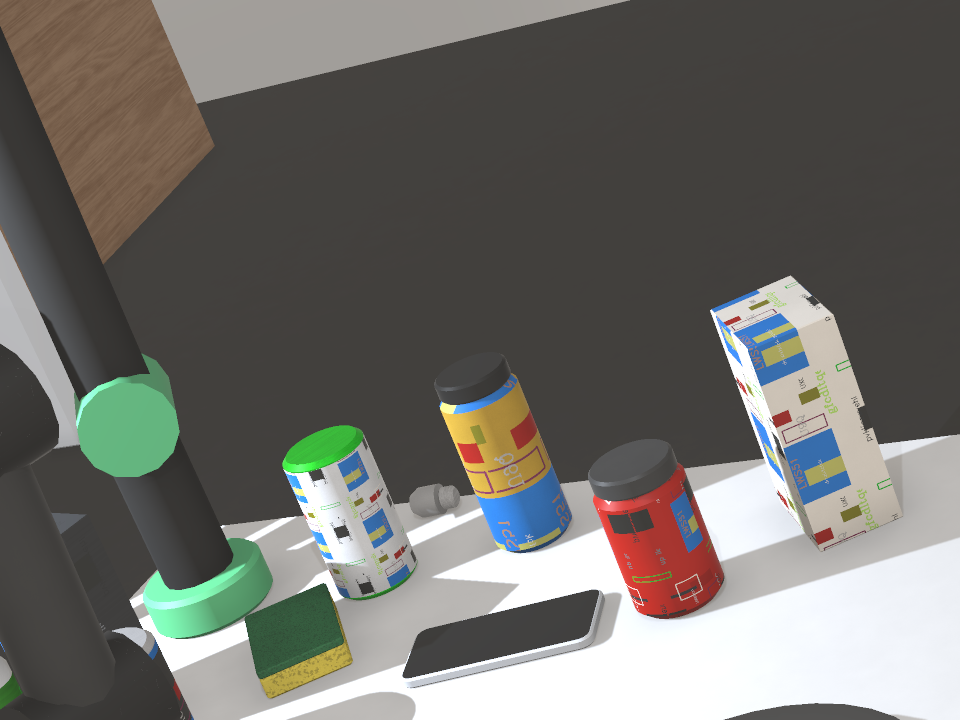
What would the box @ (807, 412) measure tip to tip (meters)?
0.18 m
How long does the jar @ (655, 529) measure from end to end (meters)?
0.12 m
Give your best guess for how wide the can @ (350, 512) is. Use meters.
0.07 m
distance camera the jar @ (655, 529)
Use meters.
1.65 m
